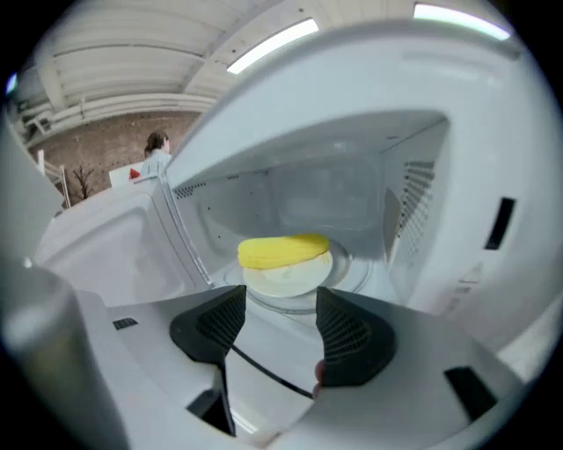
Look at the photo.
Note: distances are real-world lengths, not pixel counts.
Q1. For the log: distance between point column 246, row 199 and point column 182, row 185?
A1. approx. 0.158 meters

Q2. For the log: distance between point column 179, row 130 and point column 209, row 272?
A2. approx. 2.920 meters

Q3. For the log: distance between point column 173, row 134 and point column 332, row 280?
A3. approx. 3.007 meters

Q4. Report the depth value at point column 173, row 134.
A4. approx. 1.705 meters

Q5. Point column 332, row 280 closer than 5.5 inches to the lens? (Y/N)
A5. N

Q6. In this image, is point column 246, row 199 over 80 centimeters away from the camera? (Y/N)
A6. N

